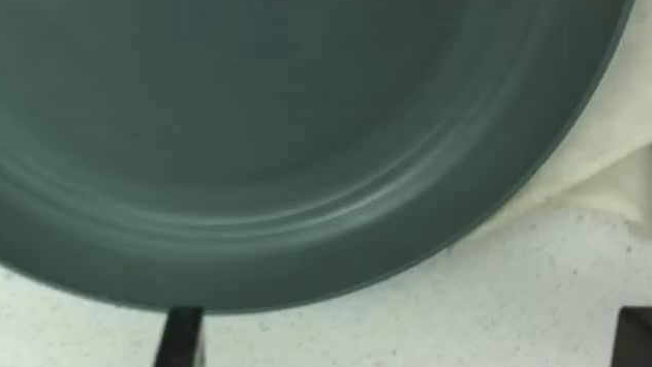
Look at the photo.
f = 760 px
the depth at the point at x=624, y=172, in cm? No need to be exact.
31 cm

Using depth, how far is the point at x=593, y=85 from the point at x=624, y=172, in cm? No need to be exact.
7 cm

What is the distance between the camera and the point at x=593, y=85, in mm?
251 mm

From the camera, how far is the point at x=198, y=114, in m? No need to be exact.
0.27 m

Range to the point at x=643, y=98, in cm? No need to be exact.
29 cm

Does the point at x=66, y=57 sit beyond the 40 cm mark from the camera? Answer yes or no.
no

